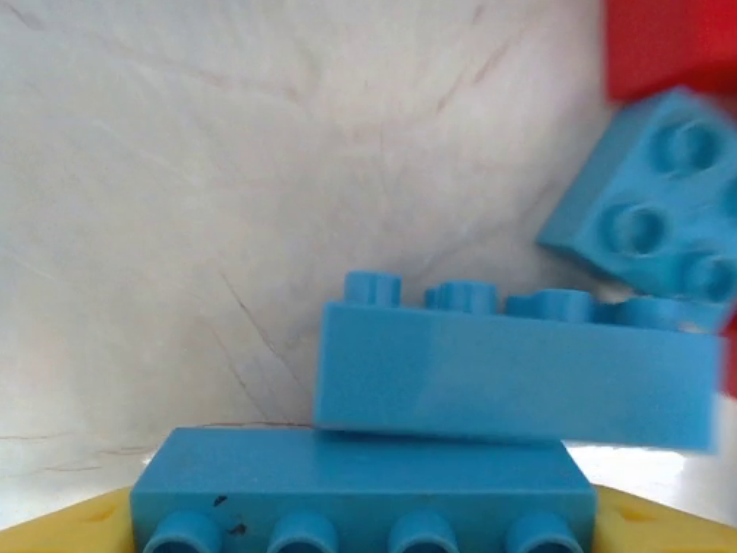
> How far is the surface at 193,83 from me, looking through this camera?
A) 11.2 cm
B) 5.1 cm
A) 11.2 cm
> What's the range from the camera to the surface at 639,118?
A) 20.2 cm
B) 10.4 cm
B) 10.4 cm
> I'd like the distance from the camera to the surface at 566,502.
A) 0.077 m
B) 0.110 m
A) 0.077 m
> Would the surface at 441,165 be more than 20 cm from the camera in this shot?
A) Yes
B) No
B) No
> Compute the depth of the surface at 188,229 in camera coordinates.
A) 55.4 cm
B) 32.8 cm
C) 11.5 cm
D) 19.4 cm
C) 11.5 cm
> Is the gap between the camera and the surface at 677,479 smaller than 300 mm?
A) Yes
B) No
A) Yes
